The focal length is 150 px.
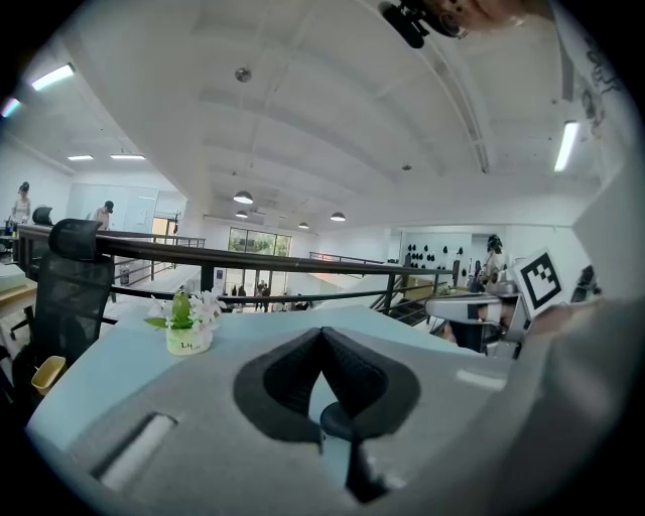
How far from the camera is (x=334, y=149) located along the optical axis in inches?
132.59

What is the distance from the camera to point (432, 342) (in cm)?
50.1

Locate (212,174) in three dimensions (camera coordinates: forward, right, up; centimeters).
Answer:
(415.5, -372.7, 269.7)

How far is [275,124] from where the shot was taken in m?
2.595

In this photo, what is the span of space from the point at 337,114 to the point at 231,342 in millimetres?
3632

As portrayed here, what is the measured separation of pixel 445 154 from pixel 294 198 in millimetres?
5263

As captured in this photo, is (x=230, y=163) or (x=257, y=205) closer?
(x=230, y=163)

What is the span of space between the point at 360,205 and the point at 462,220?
350.6 centimetres

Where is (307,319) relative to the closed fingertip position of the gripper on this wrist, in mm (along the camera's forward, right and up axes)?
(557, -72, -253)

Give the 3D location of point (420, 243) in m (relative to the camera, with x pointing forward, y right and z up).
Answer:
(5.151, 3.750, 0.401)

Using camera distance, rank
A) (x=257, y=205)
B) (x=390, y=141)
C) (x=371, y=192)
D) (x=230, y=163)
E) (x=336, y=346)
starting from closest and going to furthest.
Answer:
1. (x=336, y=346)
2. (x=390, y=141)
3. (x=230, y=163)
4. (x=371, y=192)
5. (x=257, y=205)

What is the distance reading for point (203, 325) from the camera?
0.272 m

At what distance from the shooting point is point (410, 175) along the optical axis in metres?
3.854

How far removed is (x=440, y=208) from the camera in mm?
3470

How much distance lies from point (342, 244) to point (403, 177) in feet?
11.200

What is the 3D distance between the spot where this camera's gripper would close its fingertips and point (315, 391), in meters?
0.306

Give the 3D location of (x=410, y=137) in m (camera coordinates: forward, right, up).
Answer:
(2.543, 1.940, 2.546)

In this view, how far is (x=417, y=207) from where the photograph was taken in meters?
4.014

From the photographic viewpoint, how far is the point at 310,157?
12.218 ft

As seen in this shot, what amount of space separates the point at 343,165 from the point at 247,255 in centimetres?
427.2

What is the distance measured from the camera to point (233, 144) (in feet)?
9.975

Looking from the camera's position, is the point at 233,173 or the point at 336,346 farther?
the point at 233,173

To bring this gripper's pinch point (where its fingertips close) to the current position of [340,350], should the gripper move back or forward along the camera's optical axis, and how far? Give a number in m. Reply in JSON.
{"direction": "back", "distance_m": 0.027}

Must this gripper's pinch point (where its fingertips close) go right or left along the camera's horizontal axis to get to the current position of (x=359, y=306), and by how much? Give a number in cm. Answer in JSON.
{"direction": "right", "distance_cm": 23.4}

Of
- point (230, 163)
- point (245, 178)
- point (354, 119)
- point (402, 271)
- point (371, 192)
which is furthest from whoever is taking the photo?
point (371, 192)

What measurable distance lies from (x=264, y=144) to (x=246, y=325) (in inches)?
164.89

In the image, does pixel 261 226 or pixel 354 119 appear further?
pixel 261 226
